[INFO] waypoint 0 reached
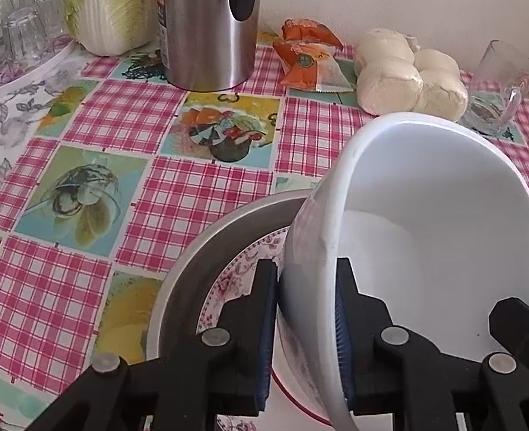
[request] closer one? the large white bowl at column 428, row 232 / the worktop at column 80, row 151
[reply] The large white bowl.
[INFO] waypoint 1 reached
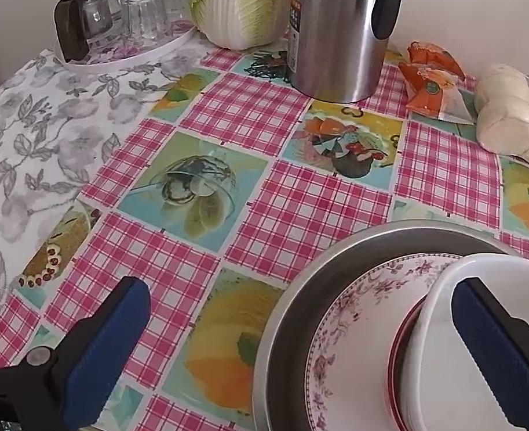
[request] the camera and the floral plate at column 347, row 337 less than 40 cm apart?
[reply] Yes.
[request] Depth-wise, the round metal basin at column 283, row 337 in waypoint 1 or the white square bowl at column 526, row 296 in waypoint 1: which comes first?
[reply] The white square bowl.
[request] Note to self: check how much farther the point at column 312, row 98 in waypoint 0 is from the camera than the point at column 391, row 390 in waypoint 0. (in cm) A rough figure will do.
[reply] 35 cm.
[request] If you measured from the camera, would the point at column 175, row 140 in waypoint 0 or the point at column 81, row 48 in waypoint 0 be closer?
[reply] The point at column 175, row 140 in waypoint 0.
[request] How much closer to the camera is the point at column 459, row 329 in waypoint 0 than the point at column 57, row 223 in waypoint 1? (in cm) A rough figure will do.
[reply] 18 cm.
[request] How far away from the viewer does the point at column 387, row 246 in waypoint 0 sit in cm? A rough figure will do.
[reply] 15 cm.
